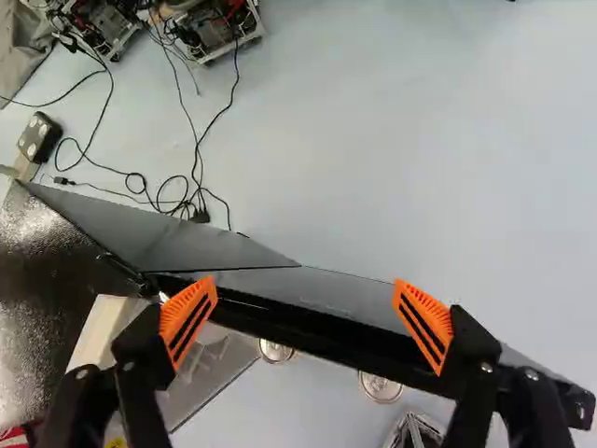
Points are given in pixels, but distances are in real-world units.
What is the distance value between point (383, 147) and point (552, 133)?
2.133 ft

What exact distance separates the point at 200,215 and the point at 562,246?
1621 mm

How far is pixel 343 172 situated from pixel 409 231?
0.40 metres

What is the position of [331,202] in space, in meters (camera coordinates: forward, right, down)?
(1.063, 0.114, -0.146)

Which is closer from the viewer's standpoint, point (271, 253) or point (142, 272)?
point (142, 272)

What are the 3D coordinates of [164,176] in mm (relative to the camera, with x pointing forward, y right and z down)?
(1369, -879, -343)

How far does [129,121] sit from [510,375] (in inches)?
82.68

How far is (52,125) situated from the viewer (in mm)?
1634

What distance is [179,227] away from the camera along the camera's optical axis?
63.6 cm

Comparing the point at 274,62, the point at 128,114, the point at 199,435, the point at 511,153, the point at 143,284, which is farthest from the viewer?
the point at 128,114

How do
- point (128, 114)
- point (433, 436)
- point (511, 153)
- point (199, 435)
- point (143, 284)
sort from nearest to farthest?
point (143, 284) → point (433, 436) → point (511, 153) → point (199, 435) → point (128, 114)

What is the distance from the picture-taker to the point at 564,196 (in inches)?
32.50

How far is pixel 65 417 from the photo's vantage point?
0.260 feet

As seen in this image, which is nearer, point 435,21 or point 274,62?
point 435,21

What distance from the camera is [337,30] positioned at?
117.9 cm

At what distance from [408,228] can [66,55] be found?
3.04m

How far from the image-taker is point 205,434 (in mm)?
1039

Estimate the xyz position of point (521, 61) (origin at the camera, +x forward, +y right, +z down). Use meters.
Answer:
(0.925, 0.924, -0.740)

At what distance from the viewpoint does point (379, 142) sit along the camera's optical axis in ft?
3.42

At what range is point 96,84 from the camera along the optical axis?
1.66 m

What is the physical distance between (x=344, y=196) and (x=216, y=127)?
874 millimetres

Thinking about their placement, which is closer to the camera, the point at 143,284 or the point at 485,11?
the point at 143,284

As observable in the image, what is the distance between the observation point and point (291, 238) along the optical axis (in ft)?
3.60
